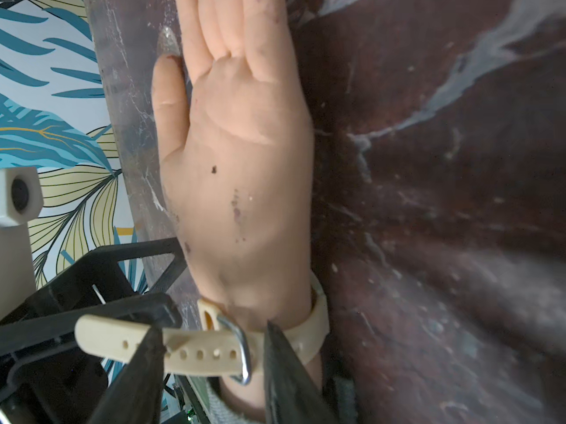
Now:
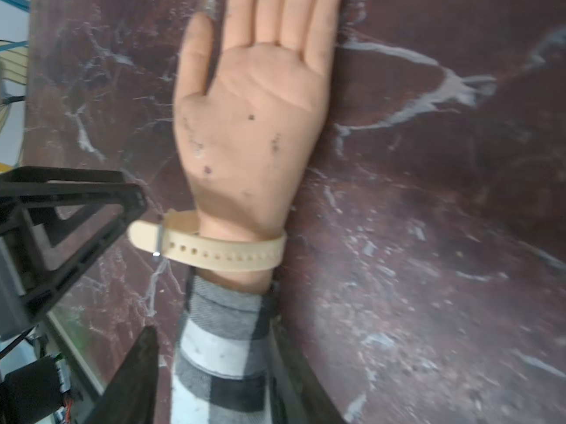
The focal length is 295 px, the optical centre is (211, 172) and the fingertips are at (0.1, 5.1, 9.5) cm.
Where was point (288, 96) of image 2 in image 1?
[238, 130]
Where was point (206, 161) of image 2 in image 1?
[184, 237]
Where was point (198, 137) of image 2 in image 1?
[175, 207]
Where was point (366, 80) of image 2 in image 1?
[370, 50]
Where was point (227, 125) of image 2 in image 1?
[194, 186]
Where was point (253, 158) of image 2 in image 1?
[220, 228]
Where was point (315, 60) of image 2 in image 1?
[256, 63]
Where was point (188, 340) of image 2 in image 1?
out of view
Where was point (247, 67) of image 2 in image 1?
[203, 103]
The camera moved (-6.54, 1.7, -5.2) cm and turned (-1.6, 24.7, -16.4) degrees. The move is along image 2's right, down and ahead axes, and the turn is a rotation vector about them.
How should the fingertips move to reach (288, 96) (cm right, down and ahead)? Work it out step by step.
Match in image 1: (238, 130)
Lens distortion: small
With the camera's turn undone = (238, 130) rotated by (1.6, -24.7, 16.4) degrees = (121, 110)
Disparity in x = 121 − 288 = -167 px
Pixels from centre = 121 − 211 = -90 px
Depth = (focal length × move right − pixels from centre × move ahead) / disparity = (295 × (-6.54) − (-90) × (-5.2)) / (-167) = (-1929.3 − 468) / (-167) = -2397.3 / (-167) = 14.4 cm
Right of the camera ≈ 3.8 cm
Down from the camera ≈ -3.5 cm
Offset = (right, down, depth) − fingertips = (3.8, -3.5, 14.4) − (0.1, 5.1, 9.5) = (3.7, -8.6, 4.9) cm
Would the fingertips close on that exact spot? no
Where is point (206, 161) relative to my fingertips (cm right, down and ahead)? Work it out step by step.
Match in image 1: (184, 237)
Lens distortion: small
With the camera's turn undone = (184, 237) rotated by (1.6, -24.7, 16.4) degrees = (23, 206)
Disparity in x = 23 − 206 = -183 px
Pixels from centre = 23 − 211 = -188 px
Depth = (focal length × move right − pixels from centre × move ahead) / disparity = (295 × (-6.54) − (-188) × (-5.2)) / (-183) = (-1929.3 − 977.6) / (-183) = -2906.9 / (-183) = 15.9 cm
Right of the camera = (x − centre x) × depth / focal length = (206 − 211) × 15.9 / 295 = -0.3 cm
Down from the camera = (y − centre y) × depth / focal length = (161 − 172) × 15.9 / 295 = -0.6 cm
Offset = (right, down, depth) − fingertips = (-0.3, -0.6, 15.9) − (0.1, 5.1, 9.5) = (-0.4, -5.7, 6.4) cm
Would the fingertips close on that exact spot? no
